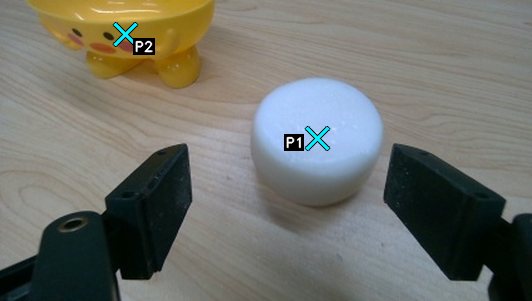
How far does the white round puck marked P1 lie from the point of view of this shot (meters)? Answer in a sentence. From the viewpoint of this photo, the white round puck marked P1 is 0.126 m away.
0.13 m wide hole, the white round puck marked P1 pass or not Yes.
